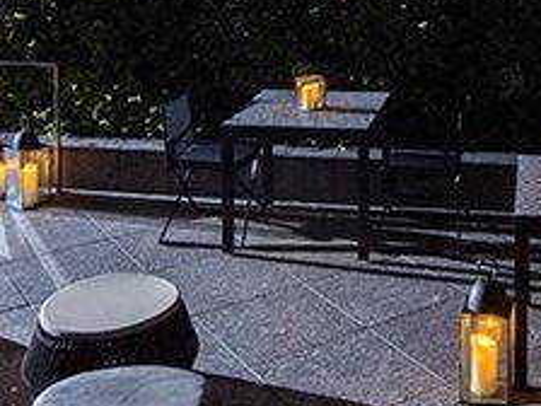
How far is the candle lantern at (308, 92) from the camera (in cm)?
722.7
